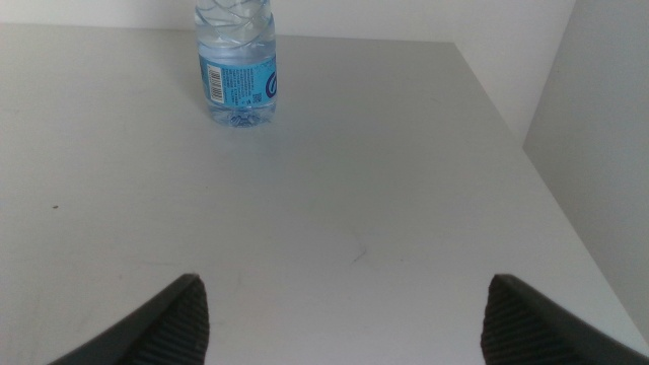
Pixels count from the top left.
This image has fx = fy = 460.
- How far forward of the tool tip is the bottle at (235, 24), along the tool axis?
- ~287mm
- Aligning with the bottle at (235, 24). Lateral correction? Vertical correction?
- Left by 78mm, up by 65mm
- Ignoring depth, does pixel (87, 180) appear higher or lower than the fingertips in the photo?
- Higher
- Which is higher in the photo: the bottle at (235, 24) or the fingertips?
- The bottle at (235, 24)
